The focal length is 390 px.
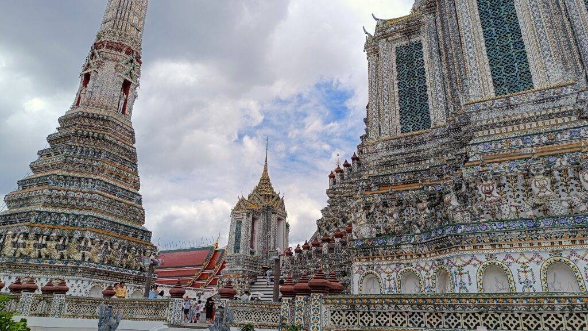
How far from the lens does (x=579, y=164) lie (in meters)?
7.97

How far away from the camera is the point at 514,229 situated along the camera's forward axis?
7.64 m

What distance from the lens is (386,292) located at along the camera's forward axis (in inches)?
369

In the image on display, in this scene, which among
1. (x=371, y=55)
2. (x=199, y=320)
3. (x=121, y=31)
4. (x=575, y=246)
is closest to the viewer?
(x=575, y=246)

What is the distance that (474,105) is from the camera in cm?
1081

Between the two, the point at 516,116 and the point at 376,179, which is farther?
the point at 376,179

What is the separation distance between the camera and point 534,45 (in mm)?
11055

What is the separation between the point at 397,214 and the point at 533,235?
339 centimetres

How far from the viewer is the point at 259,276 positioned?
24438 millimetres

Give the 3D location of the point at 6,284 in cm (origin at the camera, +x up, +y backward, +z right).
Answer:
(-406, -1325, -984)

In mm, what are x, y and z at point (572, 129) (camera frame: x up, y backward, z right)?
(830, -8805, 6345)

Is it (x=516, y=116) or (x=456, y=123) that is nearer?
(x=516, y=116)

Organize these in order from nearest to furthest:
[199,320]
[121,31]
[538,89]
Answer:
[538,89], [199,320], [121,31]

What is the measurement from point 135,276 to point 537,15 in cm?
1688

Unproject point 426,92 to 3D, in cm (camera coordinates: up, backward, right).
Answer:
(263, -1391, 476)

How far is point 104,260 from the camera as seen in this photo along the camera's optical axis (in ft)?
48.1

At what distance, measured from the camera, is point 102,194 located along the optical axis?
15875 mm

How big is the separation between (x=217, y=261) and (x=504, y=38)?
2178 cm

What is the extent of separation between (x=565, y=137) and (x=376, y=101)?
272 inches

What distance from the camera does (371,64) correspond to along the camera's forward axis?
16.3 metres

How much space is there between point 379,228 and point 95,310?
827cm

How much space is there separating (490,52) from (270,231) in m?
18.4

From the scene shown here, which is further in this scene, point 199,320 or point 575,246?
point 199,320
